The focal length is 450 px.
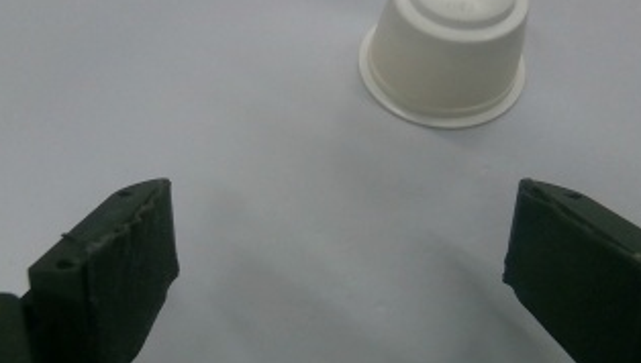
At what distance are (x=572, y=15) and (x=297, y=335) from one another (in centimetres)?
14.6

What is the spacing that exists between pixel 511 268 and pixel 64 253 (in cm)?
8.3

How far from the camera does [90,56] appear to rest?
6.11 inches

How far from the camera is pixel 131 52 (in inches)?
6.13

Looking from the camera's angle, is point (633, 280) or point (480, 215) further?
point (480, 215)

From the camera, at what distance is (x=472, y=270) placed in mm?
117

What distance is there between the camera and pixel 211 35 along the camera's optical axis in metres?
0.159

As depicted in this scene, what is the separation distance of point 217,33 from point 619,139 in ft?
0.443

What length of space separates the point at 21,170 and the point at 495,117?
0.148 m

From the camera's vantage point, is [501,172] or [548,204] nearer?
[548,204]

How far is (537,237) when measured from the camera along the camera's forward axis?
83 millimetres

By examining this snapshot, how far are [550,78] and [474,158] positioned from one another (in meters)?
0.042

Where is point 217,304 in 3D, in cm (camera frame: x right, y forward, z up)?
(-2.7, 11.3, -3.2)

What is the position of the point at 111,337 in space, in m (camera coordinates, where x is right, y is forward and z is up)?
(-0.031, 0.066, -0.023)

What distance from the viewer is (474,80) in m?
0.127

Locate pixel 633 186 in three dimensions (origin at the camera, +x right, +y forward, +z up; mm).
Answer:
(87, 127, -1)

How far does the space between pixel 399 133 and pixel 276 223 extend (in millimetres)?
47

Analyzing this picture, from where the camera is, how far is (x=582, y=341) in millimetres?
75

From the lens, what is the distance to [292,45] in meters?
0.156

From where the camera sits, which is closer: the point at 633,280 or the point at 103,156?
the point at 633,280

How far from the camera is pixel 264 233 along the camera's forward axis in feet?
0.401

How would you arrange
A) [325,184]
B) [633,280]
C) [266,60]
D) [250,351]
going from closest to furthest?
[633,280], [250,351], [325,184], [266,60]

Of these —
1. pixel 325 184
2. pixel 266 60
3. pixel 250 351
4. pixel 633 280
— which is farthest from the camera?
pixel 266 60
